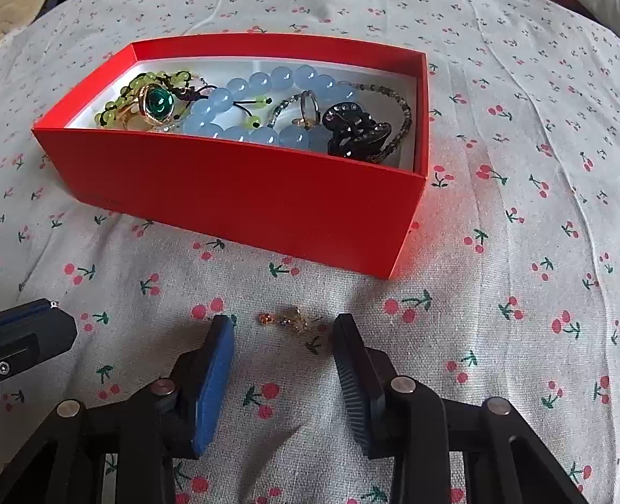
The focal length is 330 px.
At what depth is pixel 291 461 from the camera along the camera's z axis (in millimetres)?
93

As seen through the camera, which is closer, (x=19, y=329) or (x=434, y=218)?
(x=19, y=329)

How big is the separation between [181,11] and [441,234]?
0.378 m

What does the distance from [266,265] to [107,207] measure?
0.097m

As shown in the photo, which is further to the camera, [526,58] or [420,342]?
[526,58]

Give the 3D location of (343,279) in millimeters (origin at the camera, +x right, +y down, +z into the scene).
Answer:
(14, 11, 131)

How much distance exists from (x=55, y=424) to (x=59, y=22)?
1.977ft

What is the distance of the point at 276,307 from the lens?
0.414ft

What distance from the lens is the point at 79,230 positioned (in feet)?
0.477

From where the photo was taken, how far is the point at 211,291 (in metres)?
0.129

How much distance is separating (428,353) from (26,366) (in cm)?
15.1

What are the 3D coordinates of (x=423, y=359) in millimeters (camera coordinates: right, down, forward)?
(42, 39, 111)

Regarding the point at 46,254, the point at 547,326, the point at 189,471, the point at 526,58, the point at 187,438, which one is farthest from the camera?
the point at 526,58

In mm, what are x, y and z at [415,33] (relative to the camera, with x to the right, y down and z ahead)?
(106, -208, 253)

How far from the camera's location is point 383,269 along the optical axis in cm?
12.5

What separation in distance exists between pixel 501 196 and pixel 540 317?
6.6 centimetres

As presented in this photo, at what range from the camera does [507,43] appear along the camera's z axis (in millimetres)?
256

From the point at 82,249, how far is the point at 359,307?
0.140 m

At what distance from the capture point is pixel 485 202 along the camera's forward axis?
146 mm

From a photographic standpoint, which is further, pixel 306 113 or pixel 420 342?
pixel 306 113

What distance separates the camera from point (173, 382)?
0.256 ft

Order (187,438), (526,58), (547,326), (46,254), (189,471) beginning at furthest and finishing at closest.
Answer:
1. (526,58)
2. (46,254)
3. (547,326)
4. (189,471)
5. (187,438)

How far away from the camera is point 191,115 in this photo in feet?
0.411
